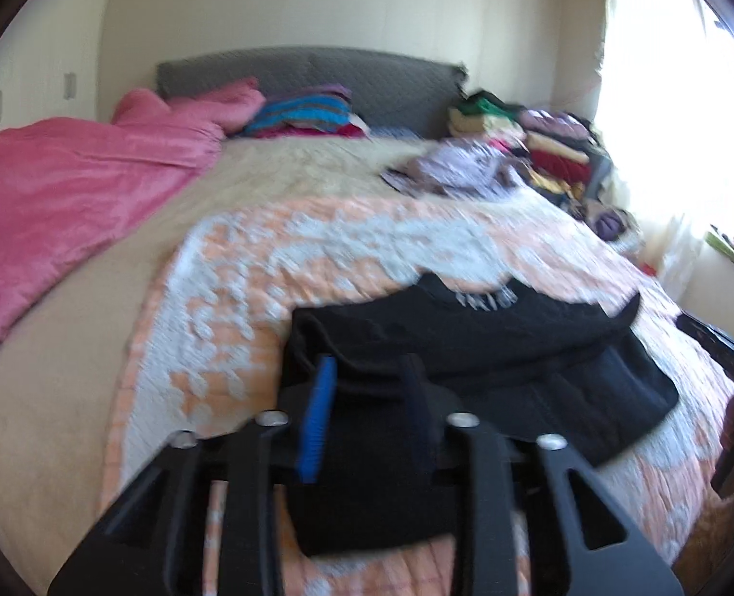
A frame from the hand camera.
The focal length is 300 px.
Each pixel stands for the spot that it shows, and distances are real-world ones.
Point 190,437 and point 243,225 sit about 0.402 m from each other.
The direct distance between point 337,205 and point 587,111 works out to 2.298 m.
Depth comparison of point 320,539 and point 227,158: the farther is point 227,158.
